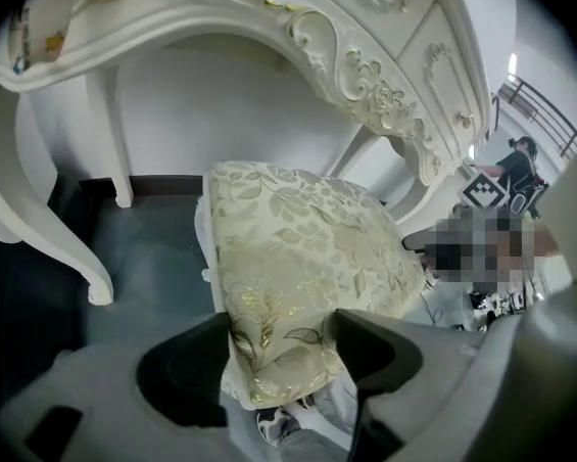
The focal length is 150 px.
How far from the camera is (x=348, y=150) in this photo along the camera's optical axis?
65.6cm

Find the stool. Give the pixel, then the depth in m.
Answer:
(295, 246), 0.105 m

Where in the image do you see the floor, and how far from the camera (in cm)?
(143,257), 38.3 cm

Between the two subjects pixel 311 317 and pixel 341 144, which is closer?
pixel 311 317

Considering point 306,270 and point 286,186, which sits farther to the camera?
point 286,186

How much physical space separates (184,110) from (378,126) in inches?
20.90

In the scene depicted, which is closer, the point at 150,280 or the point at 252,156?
the point at 150,280

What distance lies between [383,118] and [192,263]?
588 mm

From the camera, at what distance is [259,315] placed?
75mm

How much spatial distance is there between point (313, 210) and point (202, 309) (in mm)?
458

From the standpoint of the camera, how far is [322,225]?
0.121 m

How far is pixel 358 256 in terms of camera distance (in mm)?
125

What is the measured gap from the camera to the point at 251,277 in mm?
87

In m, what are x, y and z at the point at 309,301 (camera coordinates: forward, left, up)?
(0.088, -0.013, -0.042)

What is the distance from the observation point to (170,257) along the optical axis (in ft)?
1.408

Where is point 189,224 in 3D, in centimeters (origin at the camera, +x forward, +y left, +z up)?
(52.8, 37.9, 3.0)

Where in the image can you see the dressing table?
(356, 62)

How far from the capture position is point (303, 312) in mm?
83

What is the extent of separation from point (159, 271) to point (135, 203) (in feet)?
1.081

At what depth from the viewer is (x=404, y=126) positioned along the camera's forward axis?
0.175m
